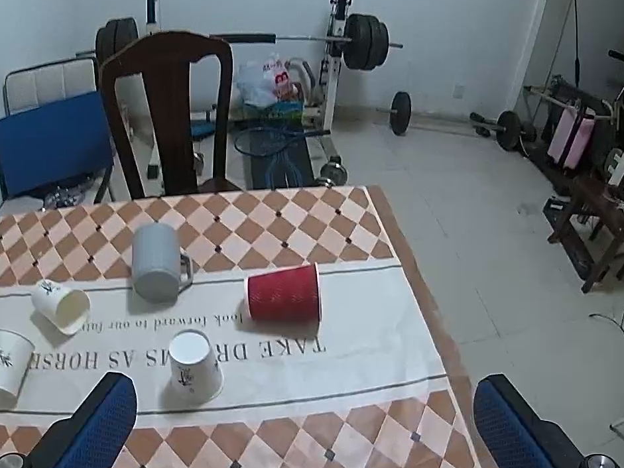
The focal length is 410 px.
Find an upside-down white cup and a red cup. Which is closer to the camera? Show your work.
Upside-down white cup: pixel (195, 365), depth ≈ 45.2 cm
Red cup: pixel (284, 292), depth ≈ 56.2 cm
Comparison: 45.2 < 56.2
Closer: upside-down white cup
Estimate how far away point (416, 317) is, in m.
0.629
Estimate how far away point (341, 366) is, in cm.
55.6
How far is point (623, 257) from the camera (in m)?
1.784
